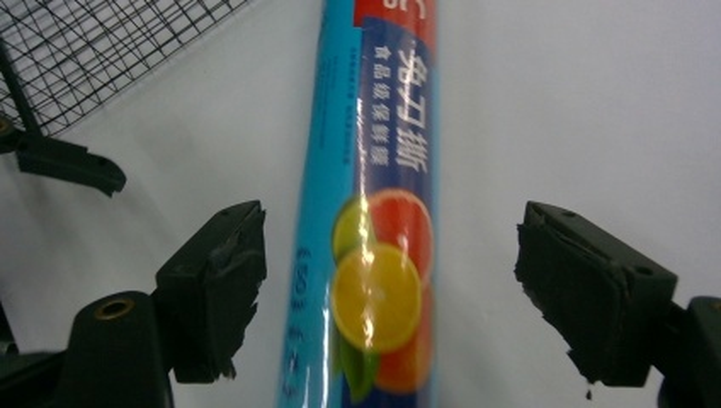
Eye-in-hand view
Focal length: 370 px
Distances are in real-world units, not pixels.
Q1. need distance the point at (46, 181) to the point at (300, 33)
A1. 17.8 centimetres

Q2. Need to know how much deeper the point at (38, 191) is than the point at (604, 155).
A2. 4.5 centimetres

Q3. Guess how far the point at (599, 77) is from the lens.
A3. 18.7 centimetres

